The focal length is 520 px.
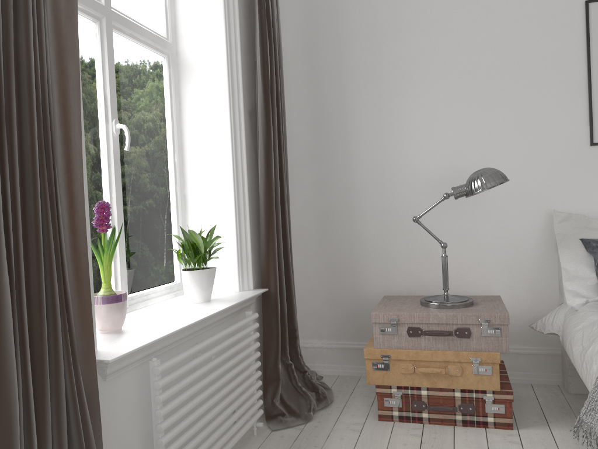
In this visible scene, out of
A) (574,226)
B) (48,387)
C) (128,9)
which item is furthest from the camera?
(574,226)

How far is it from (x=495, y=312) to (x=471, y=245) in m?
0.74

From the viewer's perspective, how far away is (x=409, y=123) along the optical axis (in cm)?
321

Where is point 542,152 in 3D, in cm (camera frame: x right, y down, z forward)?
(141, -42, 300)

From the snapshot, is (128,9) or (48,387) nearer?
(48,387)

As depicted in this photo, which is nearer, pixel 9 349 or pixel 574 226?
pixel 9 349

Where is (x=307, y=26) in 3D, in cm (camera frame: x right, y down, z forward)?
(6, -129, 338)

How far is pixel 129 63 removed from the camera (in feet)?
7.84

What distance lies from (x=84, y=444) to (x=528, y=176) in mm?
2672

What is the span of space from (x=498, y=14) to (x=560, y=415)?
2.23m

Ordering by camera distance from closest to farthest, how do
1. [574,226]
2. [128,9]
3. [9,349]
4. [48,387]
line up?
[9,349] → [48,387] → [128,9] → [574,226]

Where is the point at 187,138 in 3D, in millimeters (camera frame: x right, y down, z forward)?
(-587, -452, 2733)

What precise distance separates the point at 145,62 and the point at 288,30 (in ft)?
4.04

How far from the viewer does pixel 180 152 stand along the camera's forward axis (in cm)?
274

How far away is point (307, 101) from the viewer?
11.1 feet

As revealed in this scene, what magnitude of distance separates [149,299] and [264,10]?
1.63m

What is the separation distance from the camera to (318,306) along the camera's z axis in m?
3.43

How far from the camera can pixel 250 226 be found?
2773 millimetres

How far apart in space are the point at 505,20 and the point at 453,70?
1.29ft

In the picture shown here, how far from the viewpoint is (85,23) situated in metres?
2.11

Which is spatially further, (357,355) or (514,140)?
(357,355)

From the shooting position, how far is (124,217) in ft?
7.57

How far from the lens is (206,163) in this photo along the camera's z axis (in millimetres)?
2709
